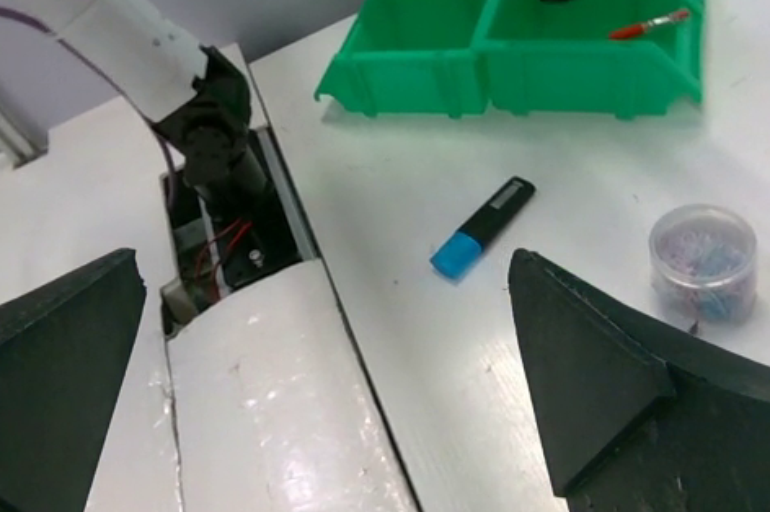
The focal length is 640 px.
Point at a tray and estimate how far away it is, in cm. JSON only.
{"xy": [416, 74], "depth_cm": 58.1}
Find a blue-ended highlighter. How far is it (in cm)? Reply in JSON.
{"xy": [483, 227], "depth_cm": 49.4}
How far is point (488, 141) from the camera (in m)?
0.574
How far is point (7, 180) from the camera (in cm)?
78.4
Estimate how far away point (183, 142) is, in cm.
51.2
